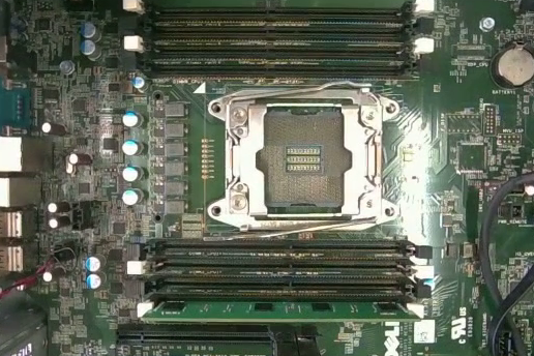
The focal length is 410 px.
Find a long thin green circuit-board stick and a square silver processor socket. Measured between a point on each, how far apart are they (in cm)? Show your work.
Long thin green circuit-board stick: pixel (279, 309), depth ≈ 20.7 cm
Square silver processor socket: pixel (301, 156), depth ≈ 22.0 cm
Gap in the image plane ≈ 8.0 cm
Depth gap = 22.0 − 20.7 = 1.3 cm
Straight-line distance = √(gap in the image plane² + depth gap²) = √(8.0² + 1.3²) = 8.1 cm
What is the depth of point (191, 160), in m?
0.223
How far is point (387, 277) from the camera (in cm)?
22.1
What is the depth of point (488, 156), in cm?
22.2
